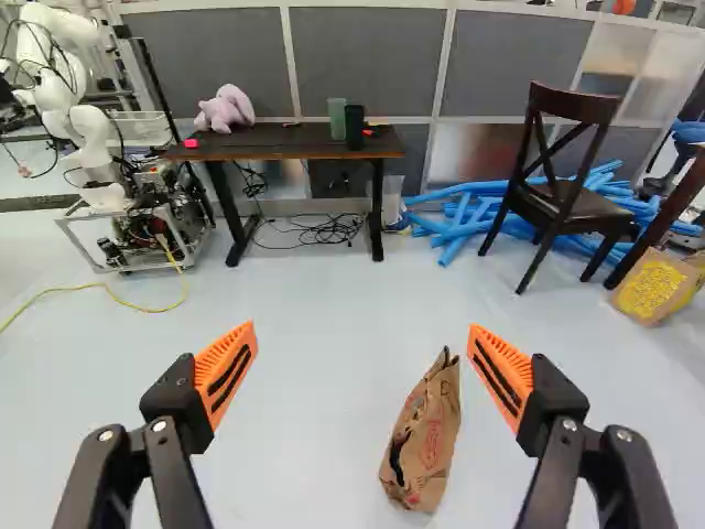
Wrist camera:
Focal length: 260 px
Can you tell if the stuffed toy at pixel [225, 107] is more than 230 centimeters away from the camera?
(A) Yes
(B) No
(B) No
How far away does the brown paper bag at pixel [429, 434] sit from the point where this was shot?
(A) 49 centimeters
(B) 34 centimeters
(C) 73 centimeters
(C) 73 centimeters
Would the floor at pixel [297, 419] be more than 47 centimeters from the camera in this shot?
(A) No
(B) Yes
(B) Yes
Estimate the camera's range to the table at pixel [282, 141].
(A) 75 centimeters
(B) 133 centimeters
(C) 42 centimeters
(B) 133 centimeters
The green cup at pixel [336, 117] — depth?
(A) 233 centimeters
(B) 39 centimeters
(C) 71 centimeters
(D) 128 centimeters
(D) 128 centimeters
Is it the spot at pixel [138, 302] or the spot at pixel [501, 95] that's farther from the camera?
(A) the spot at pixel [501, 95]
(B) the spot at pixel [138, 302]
(A) the spot at pixel [501, 95]
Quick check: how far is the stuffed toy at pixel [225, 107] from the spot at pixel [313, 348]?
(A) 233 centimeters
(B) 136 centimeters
(B) 136 centimeters
